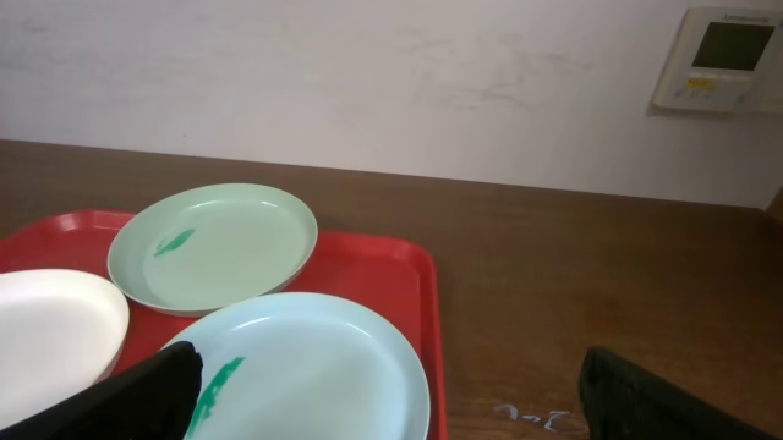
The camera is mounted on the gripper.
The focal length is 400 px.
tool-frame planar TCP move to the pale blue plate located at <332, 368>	Left by 4.1 centimetres and down by 14.7 centimetres
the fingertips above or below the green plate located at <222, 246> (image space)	Below
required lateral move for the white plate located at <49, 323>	Left
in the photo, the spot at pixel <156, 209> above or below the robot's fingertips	Above
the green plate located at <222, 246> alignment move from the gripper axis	Left by 17.0 centimetres and down by 12.0 centimetres
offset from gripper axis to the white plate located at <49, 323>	Left by 26.5 centimetres and down by 13.1 centimetres
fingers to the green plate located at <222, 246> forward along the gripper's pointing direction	27.9 centimetres
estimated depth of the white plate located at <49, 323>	30.7 centimetres
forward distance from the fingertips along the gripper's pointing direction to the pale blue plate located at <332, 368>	14.4 centimetres
